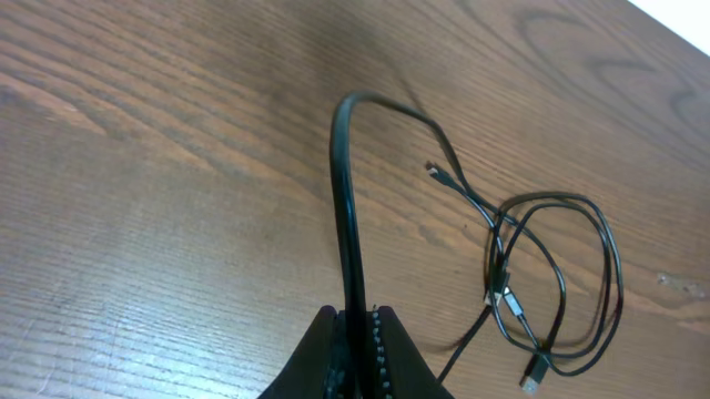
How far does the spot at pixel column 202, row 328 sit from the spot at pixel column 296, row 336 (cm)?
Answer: About 6.7cm
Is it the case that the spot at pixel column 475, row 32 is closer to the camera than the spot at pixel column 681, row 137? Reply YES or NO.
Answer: YES
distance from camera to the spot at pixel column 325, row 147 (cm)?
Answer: About 28.8cm
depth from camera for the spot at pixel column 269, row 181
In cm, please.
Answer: About 27.1cm
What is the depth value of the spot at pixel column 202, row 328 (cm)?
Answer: About 24.9cm
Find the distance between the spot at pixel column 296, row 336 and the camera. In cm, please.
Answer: About 27.0cm
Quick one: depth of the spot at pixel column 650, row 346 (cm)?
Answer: About 39.2cm
